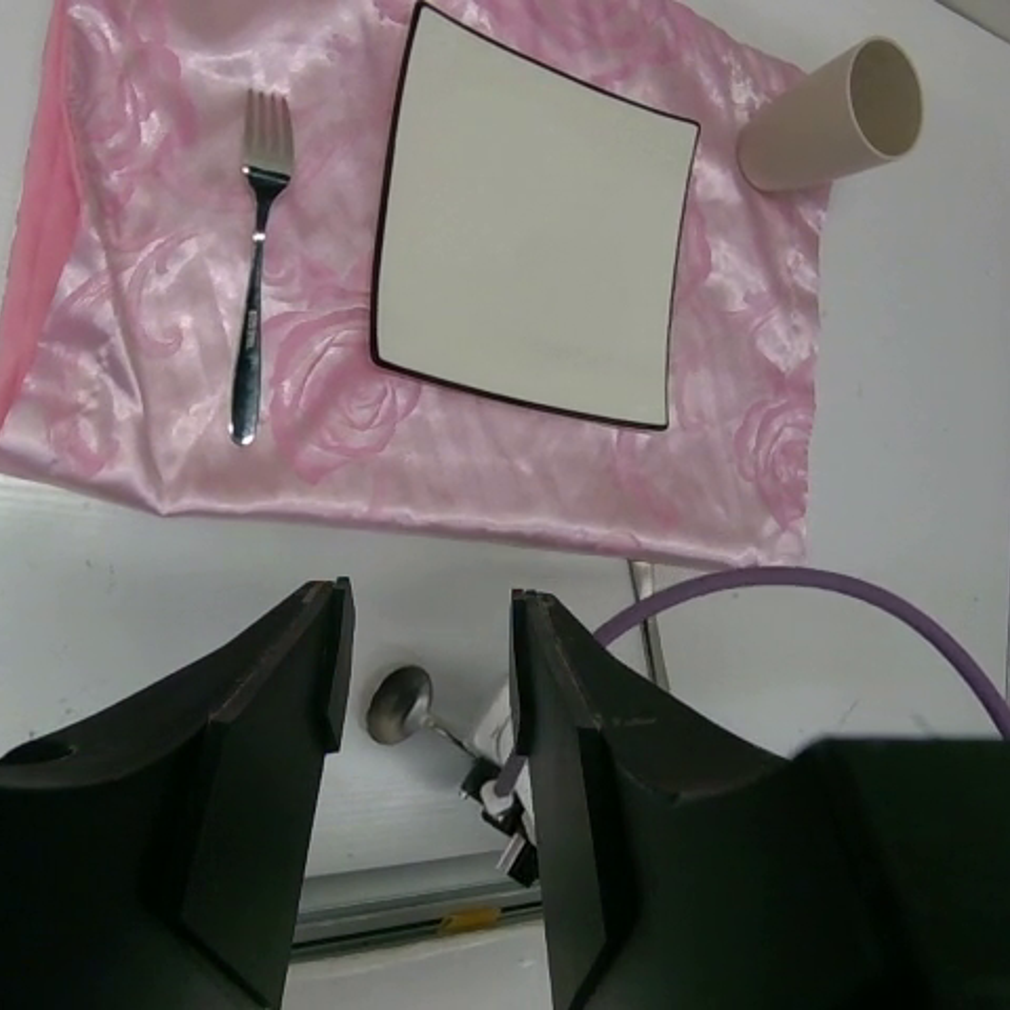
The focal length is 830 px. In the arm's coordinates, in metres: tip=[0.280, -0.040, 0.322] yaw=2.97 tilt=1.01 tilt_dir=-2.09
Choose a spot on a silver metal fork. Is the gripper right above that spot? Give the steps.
Silver metal fork: at (270, 137)
Where the gripper would land: (162, 563)
Gap right in the picture ≈ 0.047 m
Gap up in the picture ≈ 0.228 m
Picture right, in the arm's axes = (cos(yaw), sin(yaw)) = (cos(2.97), sin(2.97)) = (-0.985, 0.171)
Picture up, in the arm's axes = (-sin(yaw), cos(yaw)) = (-0.171, -0.985)
Move = gap right × picture right + gap up × picture up = 0.047 × (-0.985, 0.171) + 0.228 × (-0.171, -0.985) = (-0.085, -0.217) m
New position = tip + move = (0.280, -0.040) + (-0.085, -0.217) = (0.195, -0.257) m
Distance to move = √((-0.085)² + (-0.217)²) = 0.233 m
Lined up (within 0.02 m)? 0.233 ≥ 0.02, so no
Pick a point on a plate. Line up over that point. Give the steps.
Plate: at (535, 188)
Where the gripper would land: (162, 563)
Gap right in the picture ≈ 0.211 m
Gap up in the picture ≈ 0.233 m
Picture right, in the arm's axes = (cos(yaw), sin(yaw)) = (cos(2.97), sin(2.97)) = (-0.985, 0.171)
Picture up, in the arm's axes = (-sin(yaw), cos(yaw)) = (-0.171, -0.985)
Move = gap right × picture right + gap up × picture up = 0.211 × (-0.985, 0.171) + 0.233 × (-0.171, -0.985) = (-0.248, -0.193) m
New position = tip + move = (0.280, -0.040) + (-0.248, -0.193) = (0.032, -0.233) m
Distance to move = √((-0.248)² + (-0.193)²) = 0.314 m
Lined up to begin with (within 0.02 m)? 0.314 ≥ 0.02, so no
